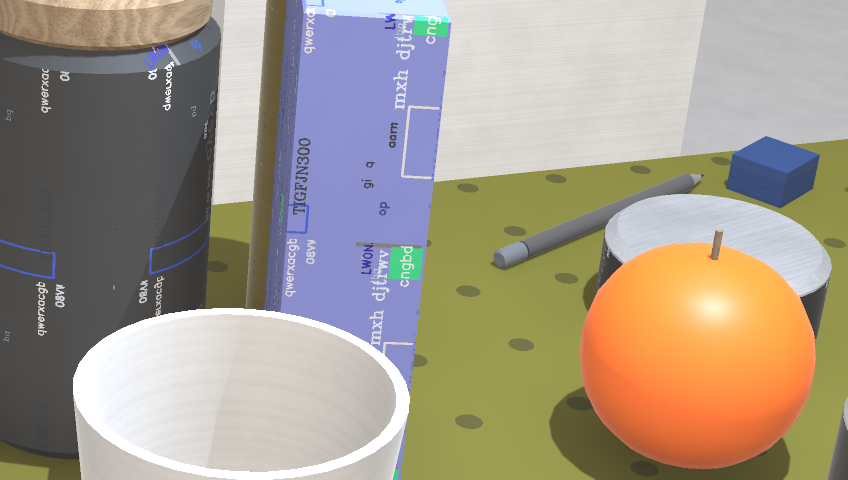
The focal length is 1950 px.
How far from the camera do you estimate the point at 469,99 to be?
1974 mm

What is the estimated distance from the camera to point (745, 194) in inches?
33.64

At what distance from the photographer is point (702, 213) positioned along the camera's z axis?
2.448ft

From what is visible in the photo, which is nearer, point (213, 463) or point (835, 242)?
point (213, 463)

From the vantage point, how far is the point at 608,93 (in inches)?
80.62

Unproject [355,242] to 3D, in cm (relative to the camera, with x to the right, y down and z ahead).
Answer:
(-1.9, 0.1, 53.8)

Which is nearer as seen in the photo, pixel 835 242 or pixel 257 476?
pixel 257 476

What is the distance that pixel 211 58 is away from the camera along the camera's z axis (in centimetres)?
57.8

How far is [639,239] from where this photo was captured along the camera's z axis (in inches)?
28.32

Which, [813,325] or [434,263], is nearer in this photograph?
[813,325]

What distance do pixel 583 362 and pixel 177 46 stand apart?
0.171 meters

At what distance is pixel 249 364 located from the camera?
483mm

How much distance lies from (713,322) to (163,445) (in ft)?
0.654

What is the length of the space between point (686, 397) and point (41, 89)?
0.218m

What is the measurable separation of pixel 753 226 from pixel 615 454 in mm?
134

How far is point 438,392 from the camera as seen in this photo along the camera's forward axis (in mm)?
673

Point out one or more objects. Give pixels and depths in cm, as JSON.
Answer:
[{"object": "pen", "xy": [586, 222], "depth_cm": 79.7}]

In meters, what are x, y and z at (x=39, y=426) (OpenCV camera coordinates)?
(-0.118, 0.057, 0.601)
